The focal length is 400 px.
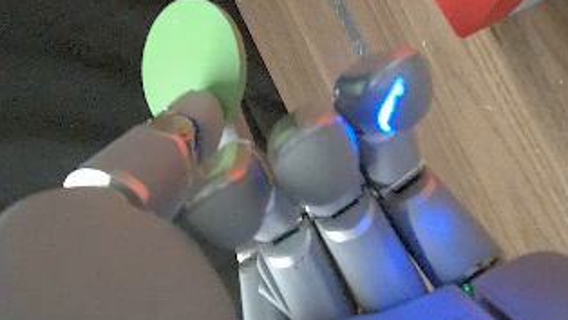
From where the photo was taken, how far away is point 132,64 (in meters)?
0.644

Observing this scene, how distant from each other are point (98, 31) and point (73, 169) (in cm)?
20.0

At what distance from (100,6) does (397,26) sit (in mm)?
509

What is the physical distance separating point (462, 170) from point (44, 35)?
0.621 meters

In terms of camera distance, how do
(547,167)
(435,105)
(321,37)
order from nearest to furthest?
(547,167), (435,105), (321,37)

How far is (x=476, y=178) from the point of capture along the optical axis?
0.309m

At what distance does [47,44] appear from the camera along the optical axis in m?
0.632

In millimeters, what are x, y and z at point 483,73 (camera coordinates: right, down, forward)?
(128, -49, 270)

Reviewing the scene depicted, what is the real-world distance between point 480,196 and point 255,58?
0.442 m

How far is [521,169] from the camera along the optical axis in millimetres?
267

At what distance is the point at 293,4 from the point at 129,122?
306 mm

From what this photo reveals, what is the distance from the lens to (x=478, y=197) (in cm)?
31.5

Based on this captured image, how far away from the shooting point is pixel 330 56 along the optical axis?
0.451m

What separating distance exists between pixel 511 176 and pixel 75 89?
0.596 m

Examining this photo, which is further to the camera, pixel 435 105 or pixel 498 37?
pixel 435 105

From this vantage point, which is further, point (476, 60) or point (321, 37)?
point (321, 37)

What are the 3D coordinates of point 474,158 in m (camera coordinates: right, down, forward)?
(0.141, 0.000, 0.303)

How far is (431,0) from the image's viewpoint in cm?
29.0

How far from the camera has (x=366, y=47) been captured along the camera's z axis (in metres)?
0.381

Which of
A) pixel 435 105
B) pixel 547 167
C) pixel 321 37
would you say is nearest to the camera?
pixel 547 167

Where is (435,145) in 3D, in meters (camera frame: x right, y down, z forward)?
(0.125, -0.009, 0.340)

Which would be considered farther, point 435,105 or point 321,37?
point 321,37

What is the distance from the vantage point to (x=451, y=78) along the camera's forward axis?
298mm
